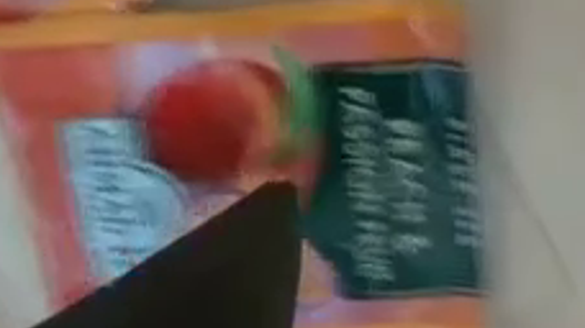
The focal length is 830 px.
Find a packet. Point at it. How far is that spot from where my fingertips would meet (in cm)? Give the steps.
Where the fingertips would meet: pixel (497, 207), depth ≈ 10.9 cm
Packet: pixel (165, 108), depth ≈ 13.2 cm
Forward = object depth - fingertip depth = 13.2 - 10.9 = 2.3 cm
Right of the fingertips ≈ -5.0 cm
Down from the fingertips ≈ -1.2 cm
Distance = sqrt(forward^2 + right^2 + down^2) = sqrt(2.3^2 + (-5.0)^2 + (-1.2)^2) = 5.6 cm
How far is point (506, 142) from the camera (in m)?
0.134
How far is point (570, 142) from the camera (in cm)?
13.4
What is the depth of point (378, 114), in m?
0.131
